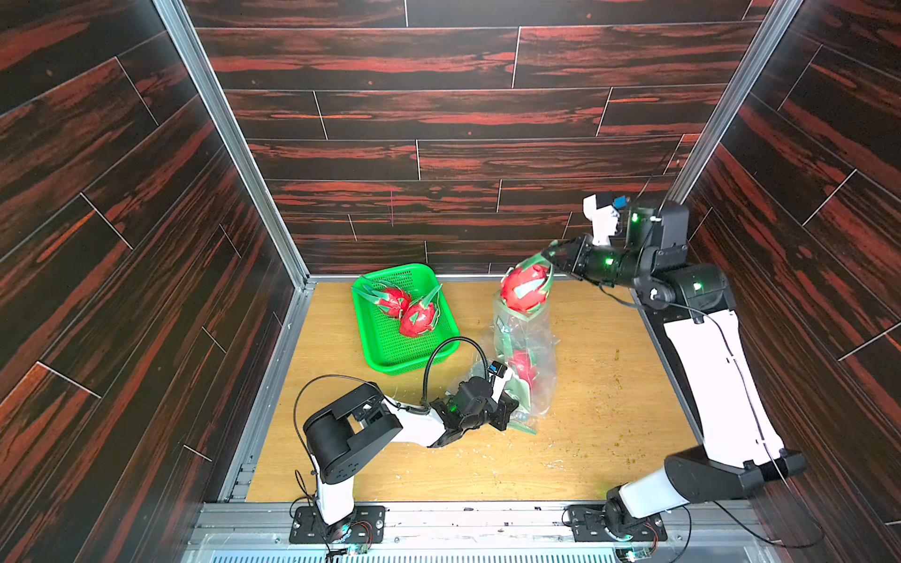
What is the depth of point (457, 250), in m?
1.174
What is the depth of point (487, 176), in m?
0.941
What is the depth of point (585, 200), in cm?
58.1
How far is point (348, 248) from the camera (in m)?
1.140
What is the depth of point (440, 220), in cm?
106.2
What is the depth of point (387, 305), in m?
1.046
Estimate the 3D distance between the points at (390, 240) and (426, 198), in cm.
20.8
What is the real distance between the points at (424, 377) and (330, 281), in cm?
62.0
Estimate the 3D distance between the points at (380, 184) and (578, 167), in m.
0.545
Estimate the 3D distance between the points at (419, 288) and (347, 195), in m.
0.361
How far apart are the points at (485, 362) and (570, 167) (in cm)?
58.2
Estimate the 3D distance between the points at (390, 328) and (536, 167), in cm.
63.2
